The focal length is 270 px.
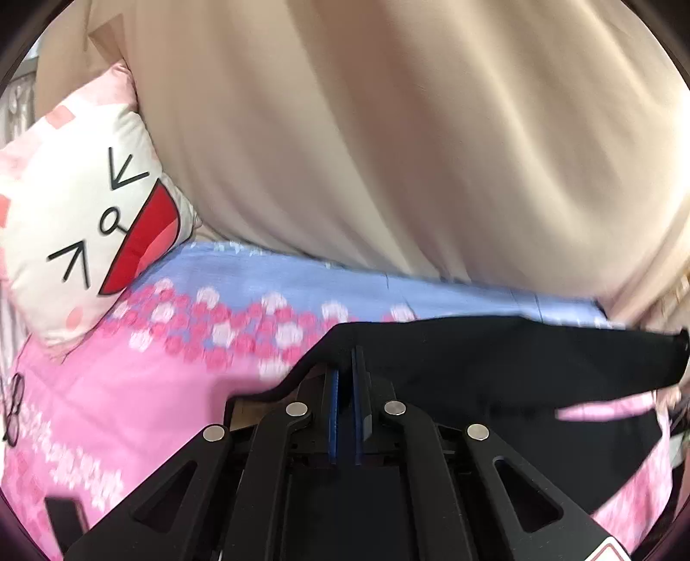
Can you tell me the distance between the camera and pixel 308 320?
0.379 meters

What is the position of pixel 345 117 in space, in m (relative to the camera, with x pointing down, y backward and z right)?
(-0.185, -0.244, -0.001)

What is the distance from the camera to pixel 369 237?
0.392m

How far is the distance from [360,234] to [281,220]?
12.0 cm

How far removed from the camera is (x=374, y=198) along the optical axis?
333 millimetres

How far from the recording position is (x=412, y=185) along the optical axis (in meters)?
0.290

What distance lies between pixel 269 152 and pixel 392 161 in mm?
148

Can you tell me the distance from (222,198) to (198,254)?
127 millimetres

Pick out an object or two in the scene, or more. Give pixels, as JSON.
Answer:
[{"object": "white cushion", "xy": [86, 225]}, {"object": "sheet", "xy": [108, 410]}]

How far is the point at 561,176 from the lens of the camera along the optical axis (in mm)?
221

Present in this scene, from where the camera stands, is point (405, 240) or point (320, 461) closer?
point (320, 461)

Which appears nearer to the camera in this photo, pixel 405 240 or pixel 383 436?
pixel 383 436

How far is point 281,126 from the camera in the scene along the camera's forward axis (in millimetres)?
258

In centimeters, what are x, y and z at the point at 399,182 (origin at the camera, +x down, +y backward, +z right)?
(-12.6, -29.4, 6.3)

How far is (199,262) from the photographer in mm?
417

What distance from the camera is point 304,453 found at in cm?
6.3

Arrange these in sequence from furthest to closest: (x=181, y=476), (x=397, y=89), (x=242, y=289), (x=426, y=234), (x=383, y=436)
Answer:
(x=242, y=289)
(x=426, y=234)
(x=397, y=89)
(x=383, y=436)
(x=181, y=476)

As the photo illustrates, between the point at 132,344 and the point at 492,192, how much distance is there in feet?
1.654
